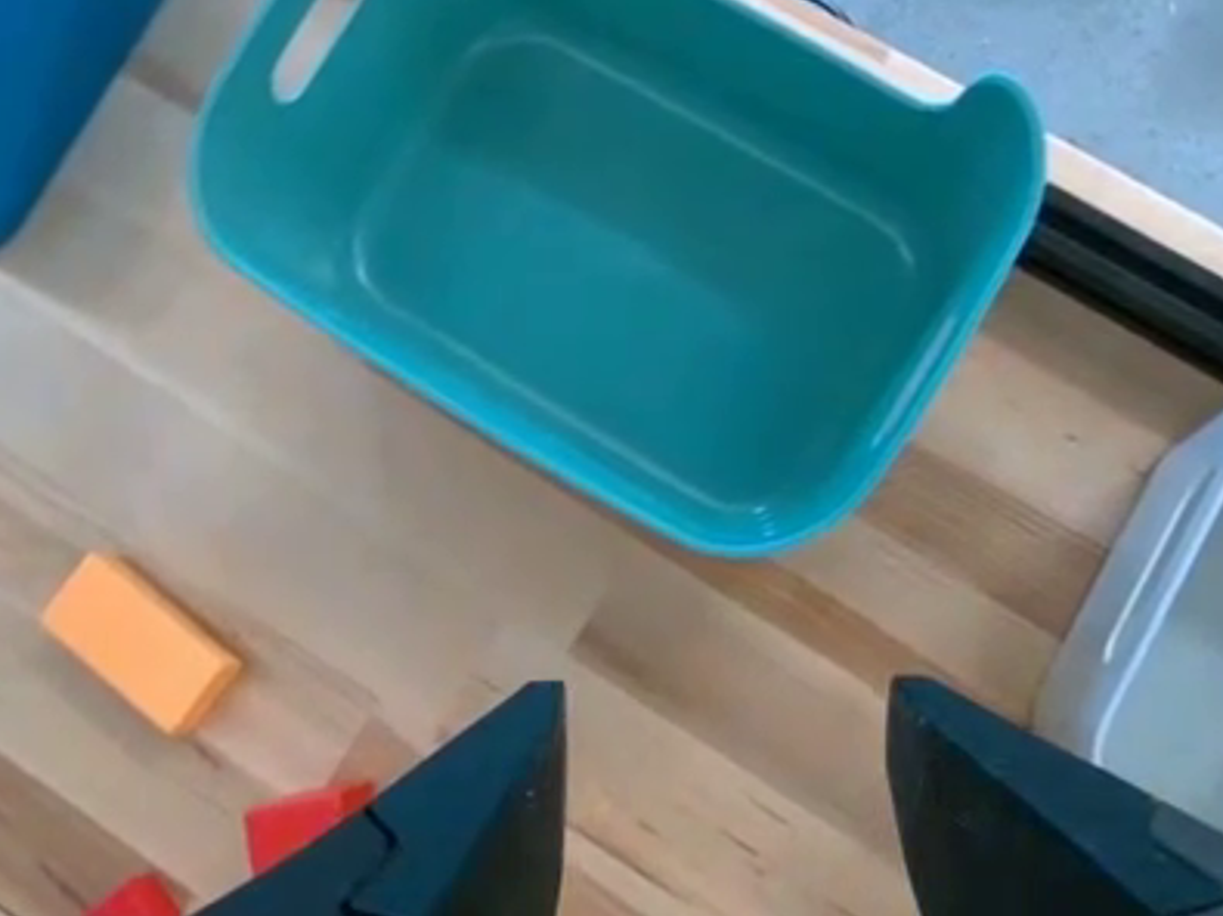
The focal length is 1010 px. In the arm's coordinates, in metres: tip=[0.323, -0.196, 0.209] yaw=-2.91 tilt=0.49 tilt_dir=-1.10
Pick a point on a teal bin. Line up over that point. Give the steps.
Teal bin: at (626, 283)
Where the gripper would land: (763, 682)
Offset right in the image: about -0.045 m
Offset up in the image: about 0.133 m
Image right, in the arm's axes = (cos(yaw), sin(yaw)) = (cos(-2.91), sin(-2.91)) = (-0.973, -0.230)
Image up, in the arm's axes = (-sin(yaw), cos(yaw)) = (0.230, -0.973)
Move = offset right * image right + offset up * image up = -0.045 * (-0.973, -0.230) + 0.133 * (0.230, -0.973) = (0.074, -0.119) m
Target = tip + move = (0.323, -0.196) + (0.074, -0.119) = (0.397, -0.315) m
Distance to move = sqrt(0.074^2 + (-0.119)^2) = 0.140 m
Lined up already (within 0.02 m)? 0.140 >= 0.02, so no
